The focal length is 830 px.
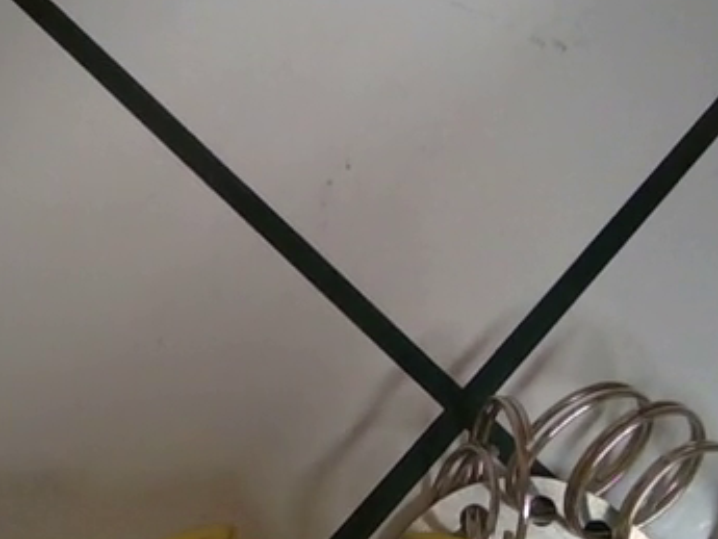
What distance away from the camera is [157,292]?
0.11 metres

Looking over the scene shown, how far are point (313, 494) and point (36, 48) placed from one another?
7.4cm

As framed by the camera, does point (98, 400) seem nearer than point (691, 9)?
Yes

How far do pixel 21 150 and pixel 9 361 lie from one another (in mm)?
29

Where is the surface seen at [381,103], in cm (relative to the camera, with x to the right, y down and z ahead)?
(0.3, -2.5, 12.2)

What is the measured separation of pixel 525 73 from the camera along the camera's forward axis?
0.13 m

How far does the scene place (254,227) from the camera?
11.7 cm

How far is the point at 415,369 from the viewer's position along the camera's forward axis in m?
0.12

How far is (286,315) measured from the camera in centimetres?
11.6

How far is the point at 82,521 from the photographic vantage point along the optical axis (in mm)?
108

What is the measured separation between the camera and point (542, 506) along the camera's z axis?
118 mm

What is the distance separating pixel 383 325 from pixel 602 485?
3.9 cm

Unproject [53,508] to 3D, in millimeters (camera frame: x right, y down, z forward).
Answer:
(-41, 32, 108)

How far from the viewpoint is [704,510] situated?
4.80 inches

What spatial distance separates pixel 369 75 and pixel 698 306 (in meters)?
0.06

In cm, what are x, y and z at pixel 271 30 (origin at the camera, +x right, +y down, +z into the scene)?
(-1.3, -3.5, 12.1)

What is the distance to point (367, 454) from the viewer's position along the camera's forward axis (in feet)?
0.38

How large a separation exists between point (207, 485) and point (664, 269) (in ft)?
0.24

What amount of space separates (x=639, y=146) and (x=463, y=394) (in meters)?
0.05
